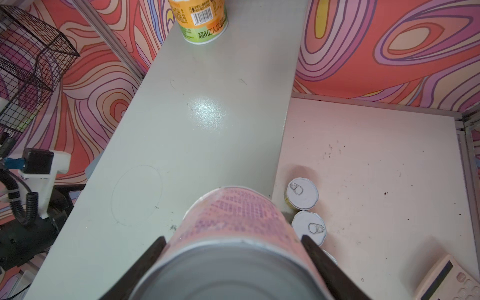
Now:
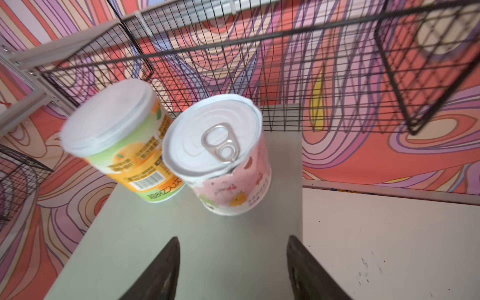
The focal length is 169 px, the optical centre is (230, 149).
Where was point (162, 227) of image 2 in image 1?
[209, 55]
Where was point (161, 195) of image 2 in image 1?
[206, 36]
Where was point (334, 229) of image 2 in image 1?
[314, 127]
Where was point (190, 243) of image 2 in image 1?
[230, 59]
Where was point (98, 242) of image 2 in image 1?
[164, 66]
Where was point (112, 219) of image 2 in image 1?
[170, 54]
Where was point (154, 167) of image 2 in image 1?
[209, 2]
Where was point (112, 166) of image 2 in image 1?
out of view
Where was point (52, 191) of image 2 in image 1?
[73, 83]
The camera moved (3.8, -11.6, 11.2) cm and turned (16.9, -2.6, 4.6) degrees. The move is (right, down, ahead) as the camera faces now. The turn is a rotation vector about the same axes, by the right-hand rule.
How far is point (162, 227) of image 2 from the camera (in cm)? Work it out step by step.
Match in image 1: (209, 55)
Lens distortion: small, but non-square pixels can throw off triangulation
Depth by eye: about 15.6 cm
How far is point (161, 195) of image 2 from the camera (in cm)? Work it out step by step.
Match in image 1: (206, 36)
Lens distortion: small, but non-square pixels can throw off triangulation
Depth by eye: about 16.7 cm
